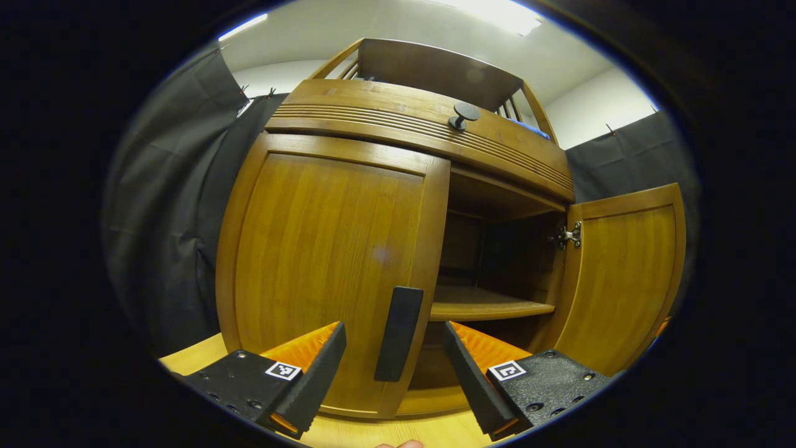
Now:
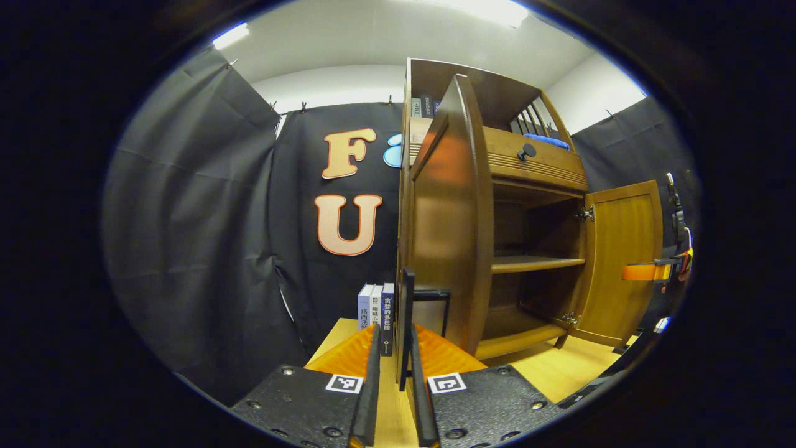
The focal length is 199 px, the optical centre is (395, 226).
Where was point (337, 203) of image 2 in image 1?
hidden
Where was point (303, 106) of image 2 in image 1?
[271, 91]
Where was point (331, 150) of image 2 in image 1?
hidden
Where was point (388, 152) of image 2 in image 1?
hidden
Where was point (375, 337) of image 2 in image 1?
on the gripper
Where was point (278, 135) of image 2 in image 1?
[238, 118]
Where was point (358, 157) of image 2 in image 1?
hidden
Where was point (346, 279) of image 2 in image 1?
hidden
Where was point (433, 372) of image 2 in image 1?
on the gripper
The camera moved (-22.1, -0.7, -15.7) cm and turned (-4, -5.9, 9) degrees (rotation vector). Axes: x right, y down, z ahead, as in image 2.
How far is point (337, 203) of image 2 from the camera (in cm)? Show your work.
In image 1: hidden, so can't triangulate
Depth by eye ~ 87.5 cm
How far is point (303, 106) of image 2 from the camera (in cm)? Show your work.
In image 1: (271, 91)
Lens distortion: too large to triangulate
Depth by eye ~ 88.4 cm
